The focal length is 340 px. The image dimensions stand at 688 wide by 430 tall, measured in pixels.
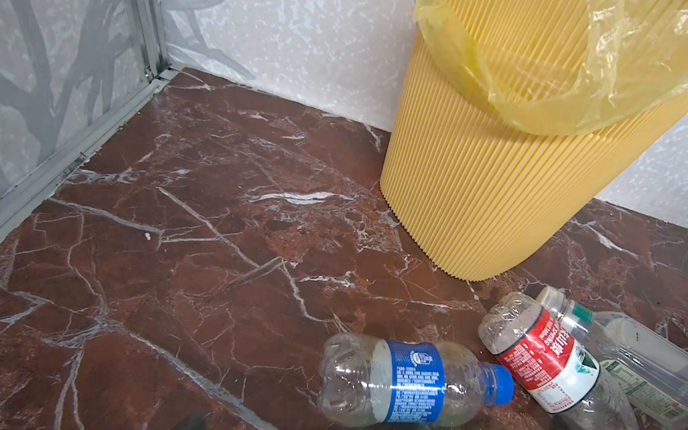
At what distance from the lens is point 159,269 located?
32.5 centimetres

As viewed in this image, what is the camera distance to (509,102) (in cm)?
22.9

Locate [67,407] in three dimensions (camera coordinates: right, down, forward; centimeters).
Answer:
(-18.7, 12.4, 24.5)

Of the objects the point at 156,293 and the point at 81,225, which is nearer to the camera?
the point at 156,293

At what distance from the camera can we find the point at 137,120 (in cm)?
44.8

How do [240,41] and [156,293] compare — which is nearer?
[156,293]

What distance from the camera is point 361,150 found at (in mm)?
505

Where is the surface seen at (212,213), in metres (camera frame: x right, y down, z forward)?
(-0.136, 0.001, 0.378)

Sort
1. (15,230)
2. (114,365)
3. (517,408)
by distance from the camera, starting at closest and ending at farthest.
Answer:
1. (114,365)
2. (517,408)
3. (15,230)

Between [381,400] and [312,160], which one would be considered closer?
[381,400]

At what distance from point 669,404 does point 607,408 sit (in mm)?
89

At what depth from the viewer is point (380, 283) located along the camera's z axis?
35.9 centimetres

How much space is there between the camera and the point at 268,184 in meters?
0.424

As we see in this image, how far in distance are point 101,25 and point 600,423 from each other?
0.681 metres

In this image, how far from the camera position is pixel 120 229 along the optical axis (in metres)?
0.346

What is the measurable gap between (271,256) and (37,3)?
1.128 ft

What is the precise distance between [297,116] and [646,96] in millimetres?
418

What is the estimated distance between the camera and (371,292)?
0.351m

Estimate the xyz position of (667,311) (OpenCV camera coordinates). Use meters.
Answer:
(0.437, 0.121, 0.418)

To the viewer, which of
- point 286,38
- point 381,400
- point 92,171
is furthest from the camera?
point 286,38

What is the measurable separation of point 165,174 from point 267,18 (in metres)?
0.262

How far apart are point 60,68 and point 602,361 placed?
662mm

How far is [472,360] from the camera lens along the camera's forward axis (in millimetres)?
256
